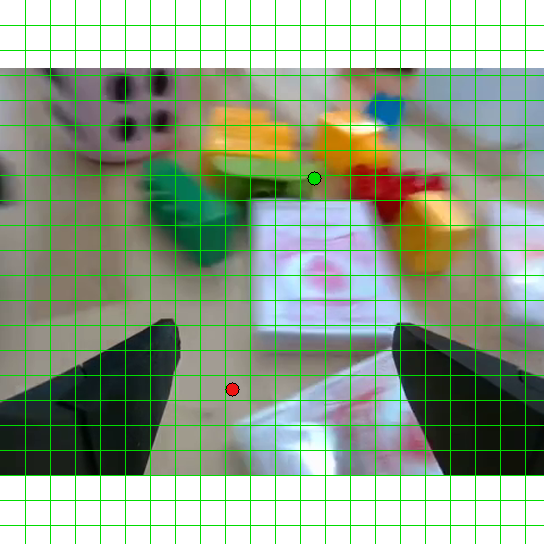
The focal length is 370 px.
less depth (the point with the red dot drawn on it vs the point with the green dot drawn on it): the point with the red dot drawn on it
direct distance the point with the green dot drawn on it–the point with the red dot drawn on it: 13 cm
